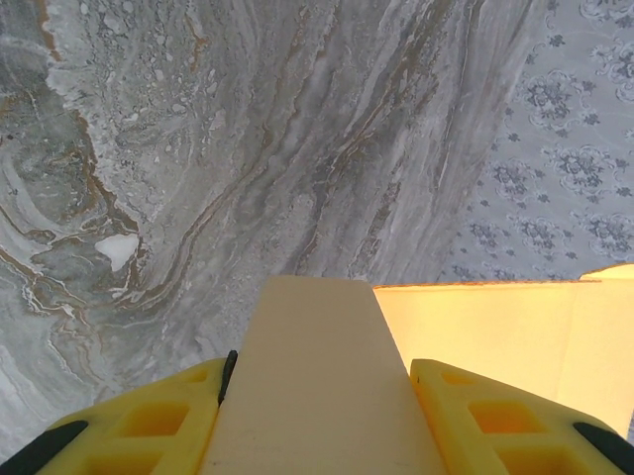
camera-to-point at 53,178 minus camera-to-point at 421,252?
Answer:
-39.0 centimeters
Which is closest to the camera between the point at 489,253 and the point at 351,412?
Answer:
The point at 351,412
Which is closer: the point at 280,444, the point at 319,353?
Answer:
The point at 280,444
